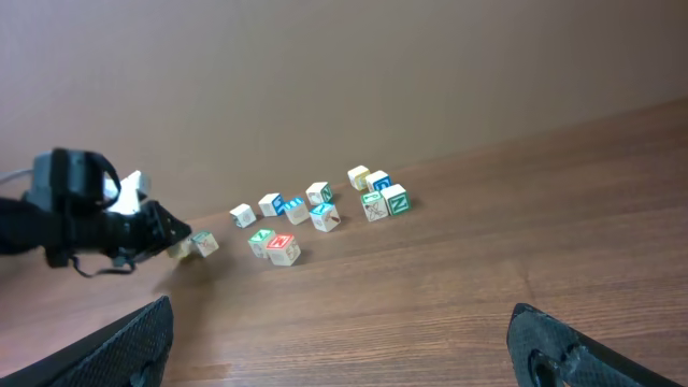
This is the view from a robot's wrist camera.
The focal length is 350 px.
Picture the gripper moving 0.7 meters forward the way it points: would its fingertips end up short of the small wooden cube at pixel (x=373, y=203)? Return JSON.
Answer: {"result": false}
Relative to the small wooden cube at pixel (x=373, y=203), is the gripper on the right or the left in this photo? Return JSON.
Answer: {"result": "left"}
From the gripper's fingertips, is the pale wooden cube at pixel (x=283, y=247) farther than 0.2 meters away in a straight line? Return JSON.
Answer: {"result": true}
